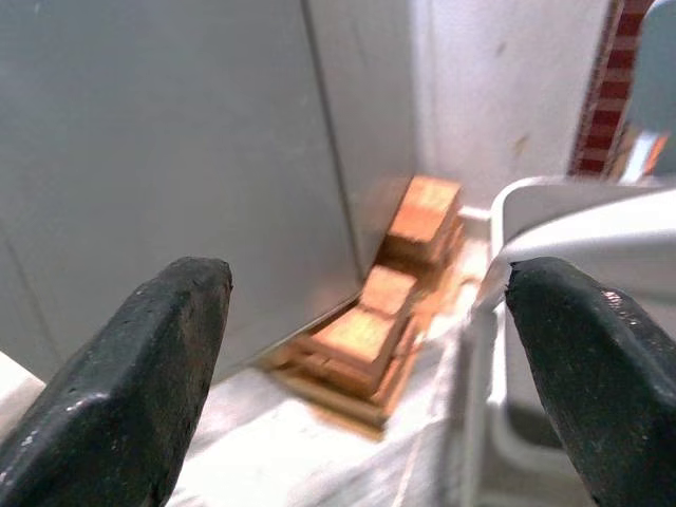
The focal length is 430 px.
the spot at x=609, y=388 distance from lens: 6.6 cm
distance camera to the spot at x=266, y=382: 93.0 cm
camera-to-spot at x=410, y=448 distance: 78.2 cm
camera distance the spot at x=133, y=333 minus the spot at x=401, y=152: -79.2 cm
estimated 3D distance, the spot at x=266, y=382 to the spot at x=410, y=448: 33.5 cm
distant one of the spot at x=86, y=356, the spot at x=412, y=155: the spot at x=412, y=155
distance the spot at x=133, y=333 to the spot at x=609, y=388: 7.5 cm
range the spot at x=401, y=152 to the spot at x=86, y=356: 84.0 cm
